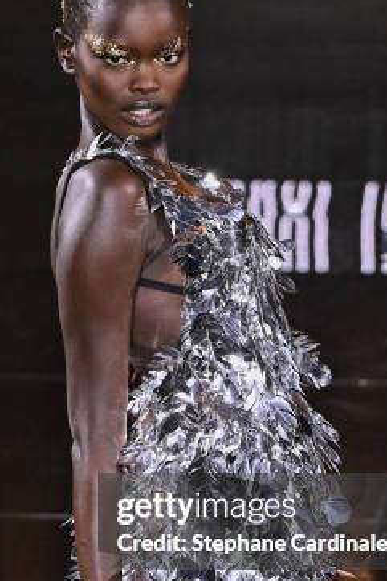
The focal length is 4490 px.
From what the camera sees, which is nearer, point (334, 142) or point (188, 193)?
point (188, 193)

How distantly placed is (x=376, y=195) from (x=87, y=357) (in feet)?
50.3

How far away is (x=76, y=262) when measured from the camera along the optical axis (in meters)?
6.25

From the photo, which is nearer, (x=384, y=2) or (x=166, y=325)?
(x=166, y=325)

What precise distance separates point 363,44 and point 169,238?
2320cm

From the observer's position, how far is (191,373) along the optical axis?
648 cm

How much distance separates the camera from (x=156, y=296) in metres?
6.44

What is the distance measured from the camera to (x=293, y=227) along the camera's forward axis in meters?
20.3

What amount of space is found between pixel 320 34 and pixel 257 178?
8.68 metres

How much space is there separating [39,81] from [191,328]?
19955 mm

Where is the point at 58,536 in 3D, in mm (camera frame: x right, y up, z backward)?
(-406, -742, -13504)

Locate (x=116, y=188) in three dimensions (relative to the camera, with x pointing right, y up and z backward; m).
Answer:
(-0.11, 0.14, -6.26)

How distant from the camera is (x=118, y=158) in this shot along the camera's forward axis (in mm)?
6320

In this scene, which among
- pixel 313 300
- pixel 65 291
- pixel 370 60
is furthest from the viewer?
pixel 370 60

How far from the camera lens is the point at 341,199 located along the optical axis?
21.3 m

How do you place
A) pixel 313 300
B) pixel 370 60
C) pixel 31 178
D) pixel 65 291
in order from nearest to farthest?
pixel 65 291 → pixel 313 300 → pixel 31 178 → pixel 370 60

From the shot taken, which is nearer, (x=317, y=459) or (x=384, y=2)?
(x=317, y=459)

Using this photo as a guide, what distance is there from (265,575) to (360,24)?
2436cm

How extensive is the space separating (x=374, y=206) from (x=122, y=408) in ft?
49.1

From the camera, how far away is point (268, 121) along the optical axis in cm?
2449

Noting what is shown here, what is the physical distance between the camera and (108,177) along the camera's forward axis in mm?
6280

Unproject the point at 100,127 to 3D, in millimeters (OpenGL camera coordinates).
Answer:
(-136, 238, -6562)

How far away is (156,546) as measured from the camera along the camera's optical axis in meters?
6.49
